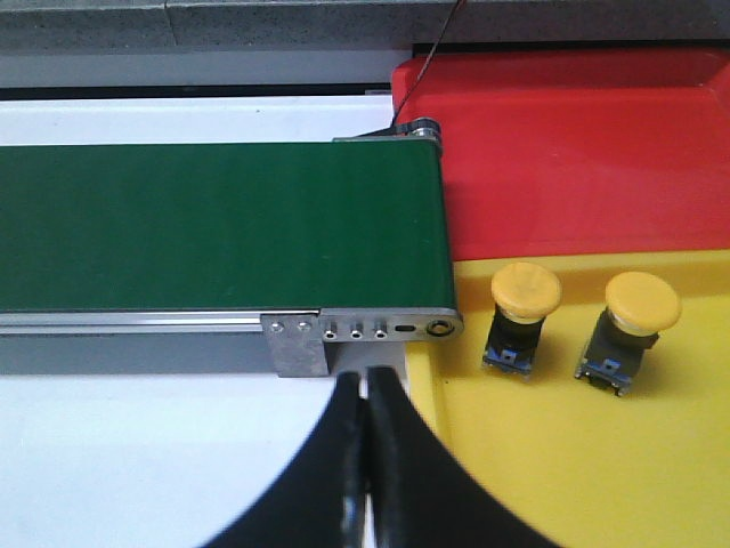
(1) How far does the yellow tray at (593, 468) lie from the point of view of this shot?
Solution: 31.8 cm or so.
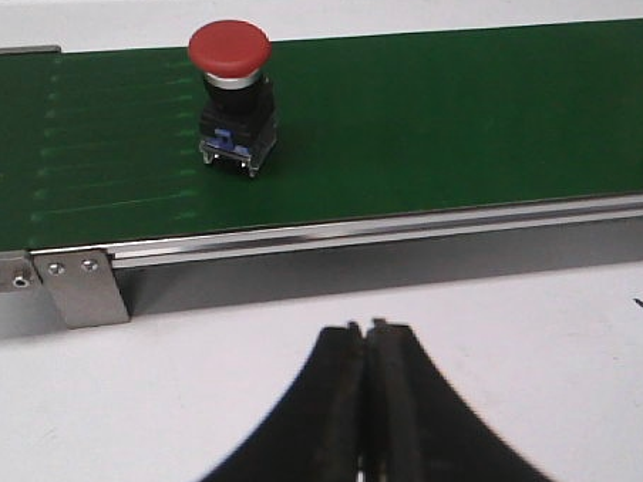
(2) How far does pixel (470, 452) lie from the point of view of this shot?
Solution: 7.8 cm or so.
